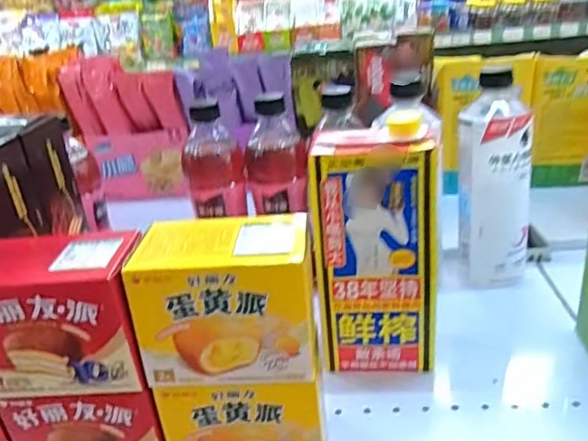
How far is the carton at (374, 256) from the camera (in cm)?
43.7
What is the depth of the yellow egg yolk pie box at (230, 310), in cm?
35.0
